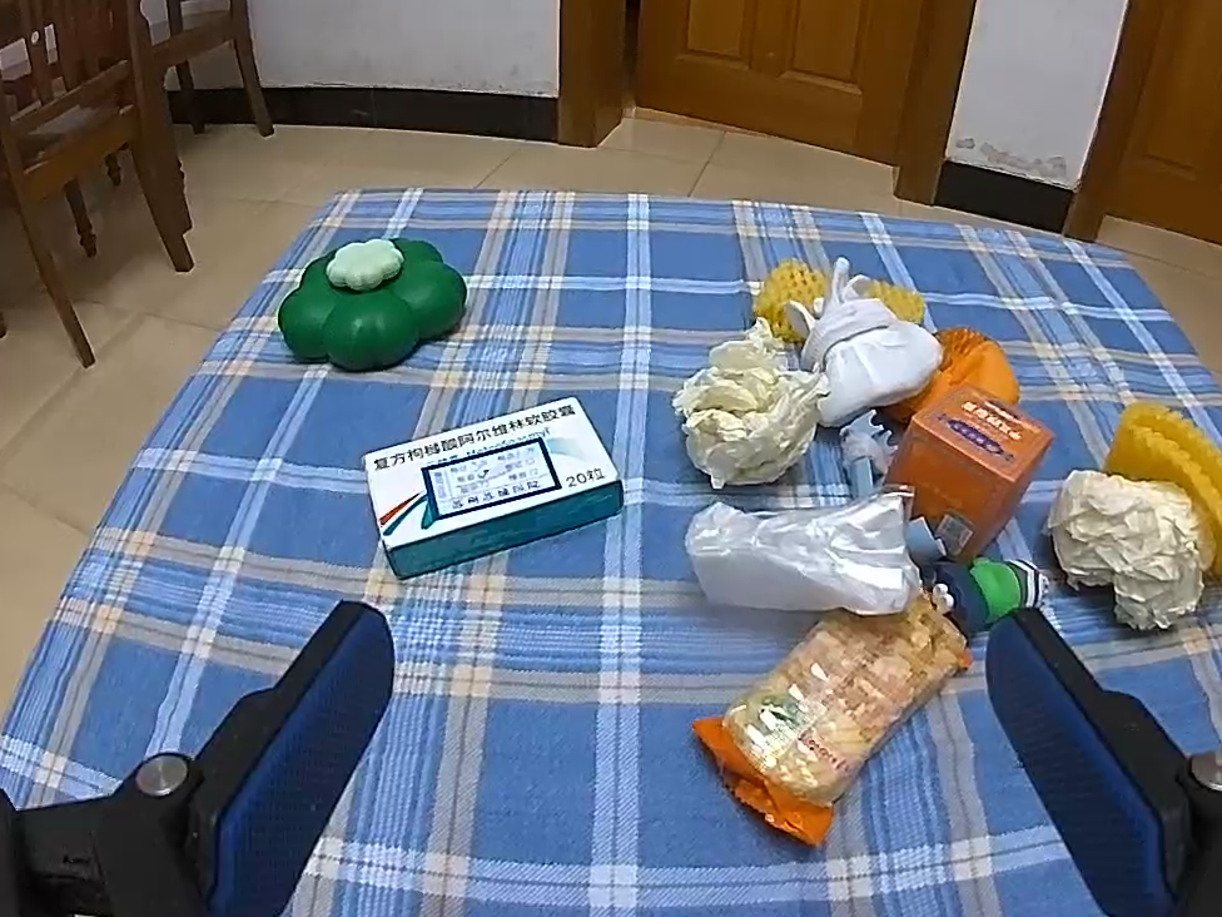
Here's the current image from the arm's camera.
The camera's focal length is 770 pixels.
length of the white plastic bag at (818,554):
0.066 m
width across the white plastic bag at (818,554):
0.031 m
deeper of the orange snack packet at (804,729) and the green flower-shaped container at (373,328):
the green flower-shaped container
